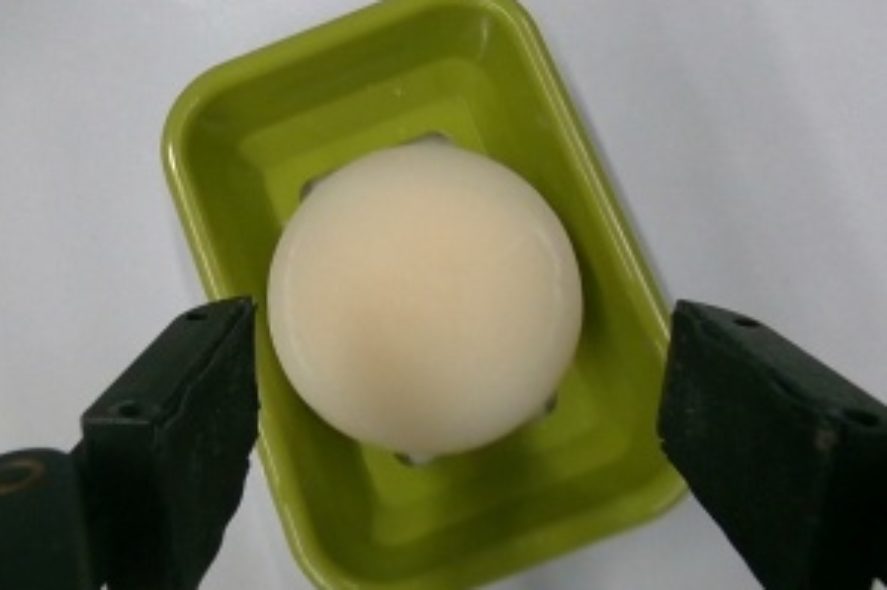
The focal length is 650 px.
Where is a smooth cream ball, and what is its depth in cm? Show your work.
Position in the image: (425, 318)
Opposite edges: (386, 148), (463, 453)
Span in pixels = sqrt((463 - 386)^2 + (453 - 148)^2) = 315 px
Real span: about 6.5 cm
Distance from the camera = focal length * real span / span in pixels = 650 * 6.5 / 315 = 13.4 cm
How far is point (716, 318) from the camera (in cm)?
8.9
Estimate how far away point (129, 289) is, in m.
0.186
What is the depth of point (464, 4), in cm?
15.3
